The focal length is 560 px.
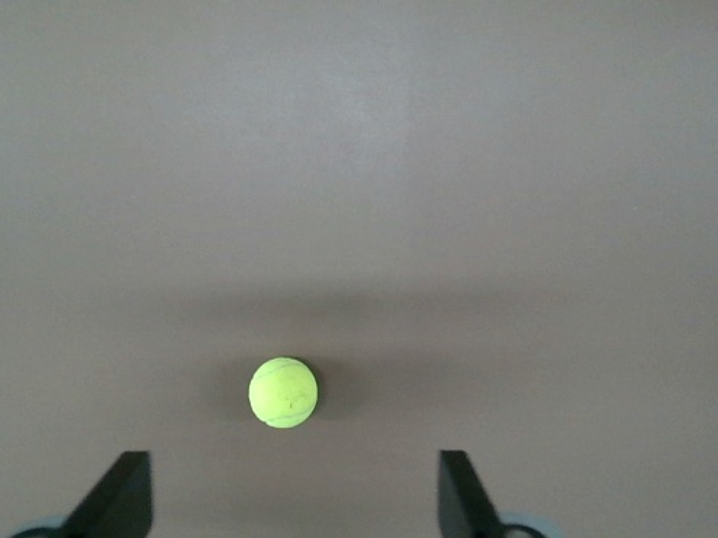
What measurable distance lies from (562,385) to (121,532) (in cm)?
47.8

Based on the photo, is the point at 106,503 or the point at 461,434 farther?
the point at 461,434

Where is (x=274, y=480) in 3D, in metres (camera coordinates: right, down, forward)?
(-0.082, 0.205, 0.545)

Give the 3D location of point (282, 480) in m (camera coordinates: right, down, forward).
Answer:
(-0.075, 0.205, 0.545)

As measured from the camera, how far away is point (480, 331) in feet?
1.722

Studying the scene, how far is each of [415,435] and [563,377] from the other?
0.488 ft

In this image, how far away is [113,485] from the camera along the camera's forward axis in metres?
0.131

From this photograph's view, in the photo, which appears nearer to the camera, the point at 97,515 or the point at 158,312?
the point at 97,515

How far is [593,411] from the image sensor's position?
0.543m

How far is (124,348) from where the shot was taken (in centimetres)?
51.6

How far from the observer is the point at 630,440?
1.804ft

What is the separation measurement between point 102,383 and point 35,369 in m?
0.065

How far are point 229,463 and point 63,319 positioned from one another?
8.19 inches

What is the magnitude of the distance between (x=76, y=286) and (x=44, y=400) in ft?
0.392

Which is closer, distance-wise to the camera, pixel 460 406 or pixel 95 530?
pixel 95 530

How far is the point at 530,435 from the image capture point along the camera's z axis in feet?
1.790

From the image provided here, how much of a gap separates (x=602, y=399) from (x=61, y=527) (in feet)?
1.707

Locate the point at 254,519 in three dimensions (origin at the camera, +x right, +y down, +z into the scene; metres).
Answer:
(-0.103, 0.247, 0.552)

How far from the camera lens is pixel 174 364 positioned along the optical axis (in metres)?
0.520

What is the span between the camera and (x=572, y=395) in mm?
540

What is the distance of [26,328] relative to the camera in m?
0.510
